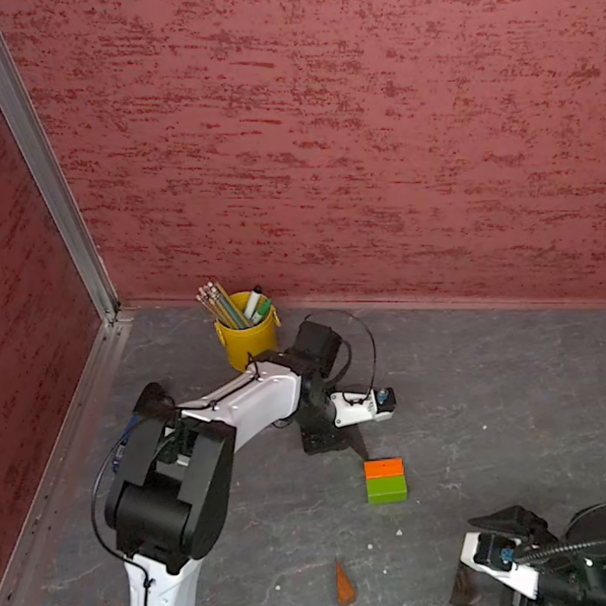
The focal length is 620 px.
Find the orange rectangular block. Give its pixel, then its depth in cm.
(381, 467), 97.7 cm
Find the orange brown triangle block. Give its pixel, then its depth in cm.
(347, 592), 85.3 cm
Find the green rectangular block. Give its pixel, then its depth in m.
(379, 492), 0.943 m
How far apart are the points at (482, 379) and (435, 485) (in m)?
0.237
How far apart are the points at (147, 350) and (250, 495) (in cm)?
37.9
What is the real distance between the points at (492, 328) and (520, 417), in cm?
20.8
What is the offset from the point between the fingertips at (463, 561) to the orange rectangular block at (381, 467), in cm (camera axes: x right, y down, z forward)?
-9.7, -7.2, 23.8
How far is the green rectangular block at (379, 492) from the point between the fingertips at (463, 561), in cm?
23.0
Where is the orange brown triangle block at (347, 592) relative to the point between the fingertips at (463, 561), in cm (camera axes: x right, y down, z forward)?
-14.3, 7.8, 11.4
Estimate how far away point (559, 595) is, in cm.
63.6
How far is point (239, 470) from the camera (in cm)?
100.2
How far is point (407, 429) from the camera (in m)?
1.055
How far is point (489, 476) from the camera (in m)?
1.002
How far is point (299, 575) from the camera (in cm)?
89.9
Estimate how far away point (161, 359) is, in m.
1.164
